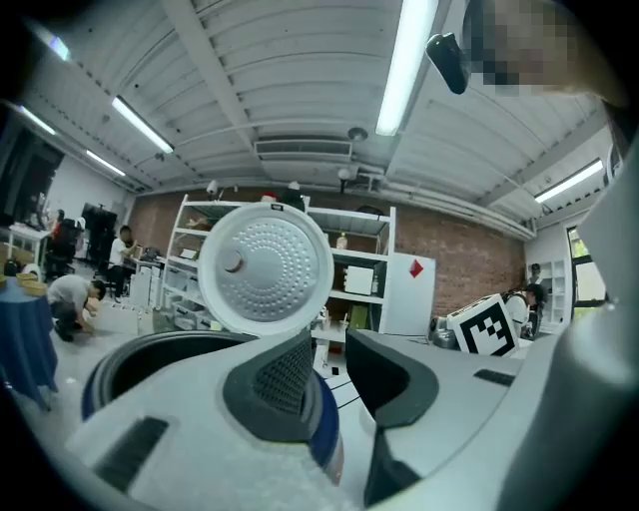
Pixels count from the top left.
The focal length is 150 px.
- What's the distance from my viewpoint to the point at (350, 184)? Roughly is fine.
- Maybe 2.16m.
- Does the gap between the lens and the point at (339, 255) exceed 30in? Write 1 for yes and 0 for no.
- 1
